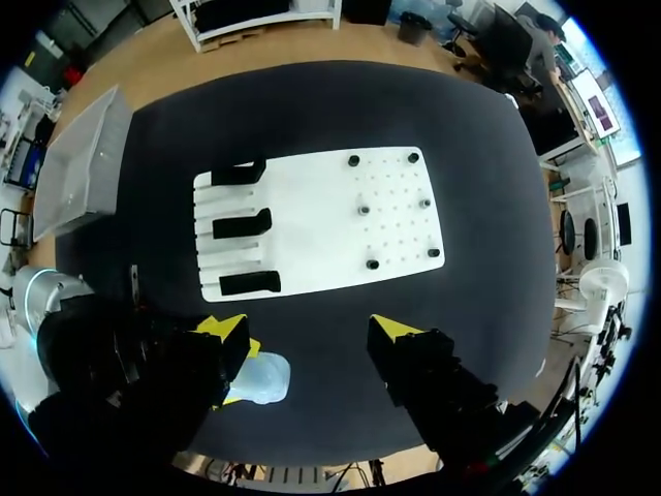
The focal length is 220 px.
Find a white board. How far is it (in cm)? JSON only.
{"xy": [320, 243], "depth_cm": 23.8}
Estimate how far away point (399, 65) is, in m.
0.270
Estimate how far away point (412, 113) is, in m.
0.260
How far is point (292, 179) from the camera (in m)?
0.243
